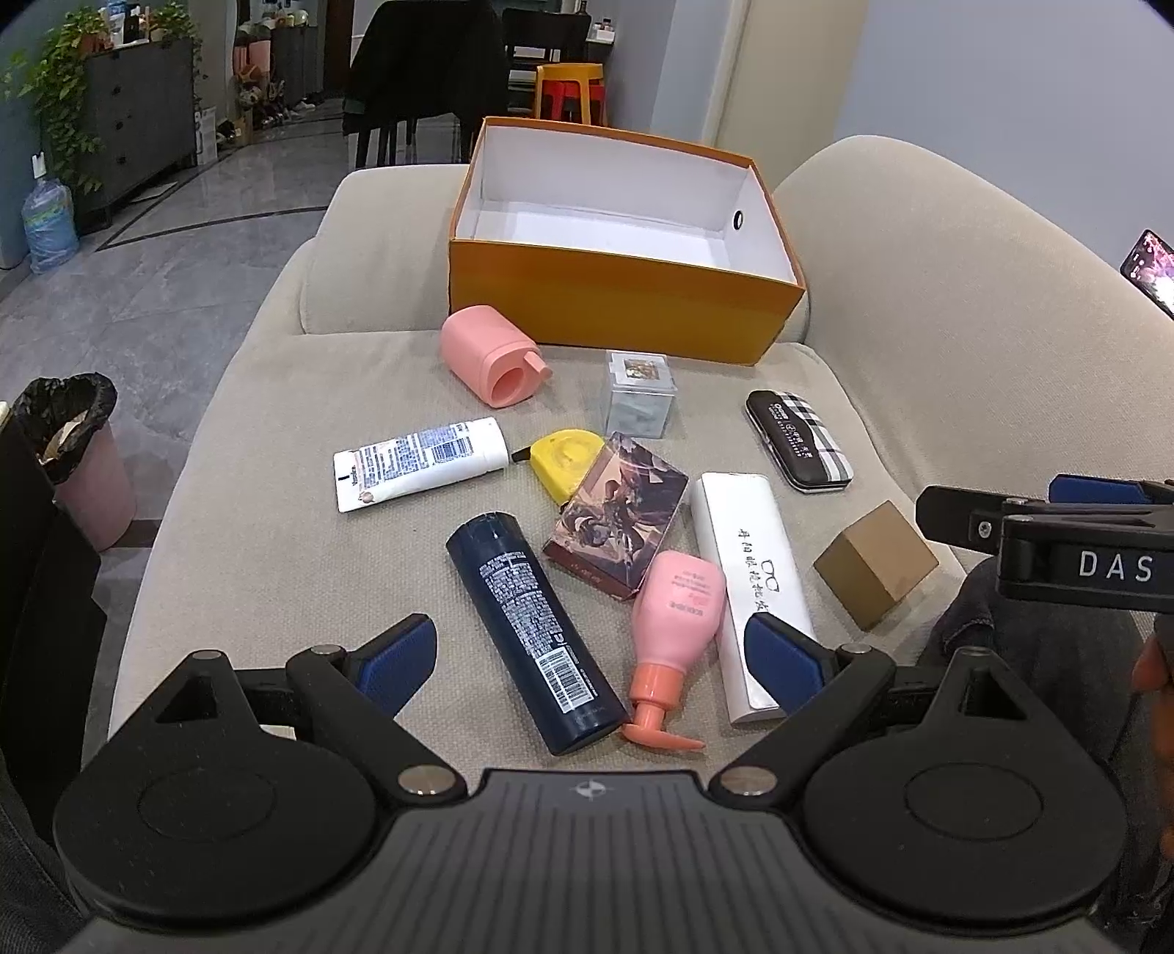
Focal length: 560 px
The sofa cushion at (243,456) lies at a distance from the dark blue bottle at (534,615) of about 25.9 centimetres.
When the sofa cushion at (243,456) and the dark blue bottle at (534,615) are compared by camera distance, the farther is the sofa cushion.
In reality, the dark blue bottle at (534,615) is 4.0 centimetres wide.
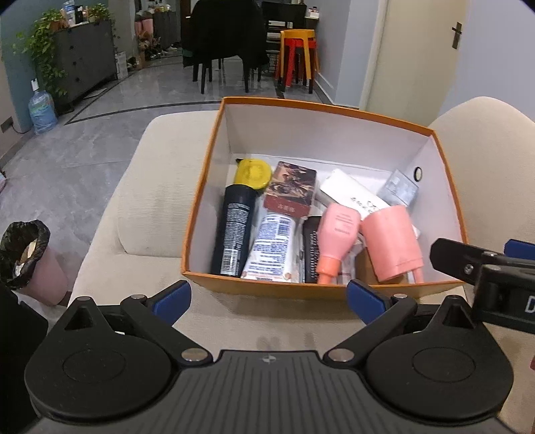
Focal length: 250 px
The white tube at (273,245) lies at a distance from the pink bottle at (336,235) of about 7.8 centimetres.
When the brown card box at (291,191) and the pink cup at (391,243) are compared by camera distance, the farther is the brown card box.
